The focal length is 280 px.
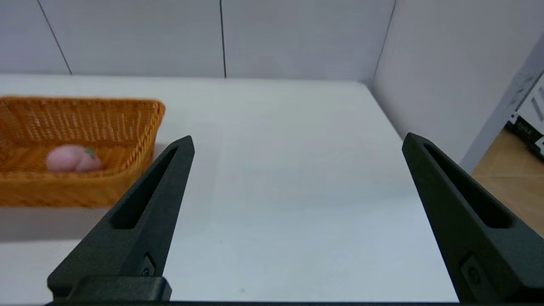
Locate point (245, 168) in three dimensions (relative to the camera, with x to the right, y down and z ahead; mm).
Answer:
(-42, 21, 422)

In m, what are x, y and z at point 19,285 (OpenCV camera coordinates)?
(-0.249, 0.129, 0.270)

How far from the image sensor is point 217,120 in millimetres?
526

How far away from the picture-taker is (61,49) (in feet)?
2.079

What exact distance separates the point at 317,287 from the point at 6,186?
13.83 inches

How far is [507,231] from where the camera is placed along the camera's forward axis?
7.3 cm

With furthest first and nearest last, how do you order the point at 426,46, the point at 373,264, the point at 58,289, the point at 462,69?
the point at 426,46 > the point at 462,69 > the point at 373,264 > the point at 58,289

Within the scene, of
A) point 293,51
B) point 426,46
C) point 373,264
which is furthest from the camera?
point 293,51

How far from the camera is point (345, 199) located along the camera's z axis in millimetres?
377

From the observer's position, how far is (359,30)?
0.615 m

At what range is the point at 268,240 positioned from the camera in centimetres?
32.2

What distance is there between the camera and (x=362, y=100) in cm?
61.8

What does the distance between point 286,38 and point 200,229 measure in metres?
0.475

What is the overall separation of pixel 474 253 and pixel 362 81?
677mm

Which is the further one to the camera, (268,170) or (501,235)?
(268,170)

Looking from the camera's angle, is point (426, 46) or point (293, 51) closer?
point (426, 46)

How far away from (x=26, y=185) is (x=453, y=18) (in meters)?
0.597

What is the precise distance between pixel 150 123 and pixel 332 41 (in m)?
0.453

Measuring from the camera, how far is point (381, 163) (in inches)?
17.48

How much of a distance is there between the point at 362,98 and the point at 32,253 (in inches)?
24.35

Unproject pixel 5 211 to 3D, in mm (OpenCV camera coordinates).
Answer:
(-332, 71, 340)

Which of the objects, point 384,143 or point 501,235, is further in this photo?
point 384,143

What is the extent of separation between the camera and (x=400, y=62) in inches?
22.10
